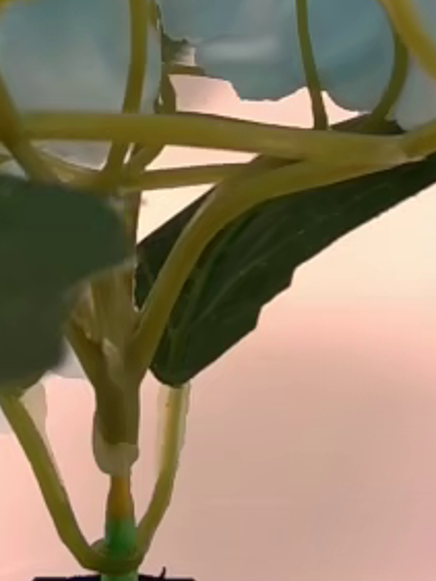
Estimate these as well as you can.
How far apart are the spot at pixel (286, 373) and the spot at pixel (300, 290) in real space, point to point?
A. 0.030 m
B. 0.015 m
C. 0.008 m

A.

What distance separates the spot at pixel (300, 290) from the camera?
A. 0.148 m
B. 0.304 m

B.

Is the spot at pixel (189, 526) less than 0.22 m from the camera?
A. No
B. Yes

A.

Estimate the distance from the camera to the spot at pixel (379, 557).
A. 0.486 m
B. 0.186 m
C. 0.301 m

C.

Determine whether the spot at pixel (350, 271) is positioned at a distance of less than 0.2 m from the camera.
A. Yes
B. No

B.

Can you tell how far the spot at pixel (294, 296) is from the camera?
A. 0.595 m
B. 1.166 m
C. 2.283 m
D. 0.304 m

D.

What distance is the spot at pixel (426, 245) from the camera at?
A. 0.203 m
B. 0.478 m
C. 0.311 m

C.

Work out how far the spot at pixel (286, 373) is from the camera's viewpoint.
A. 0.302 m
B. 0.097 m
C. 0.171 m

A.

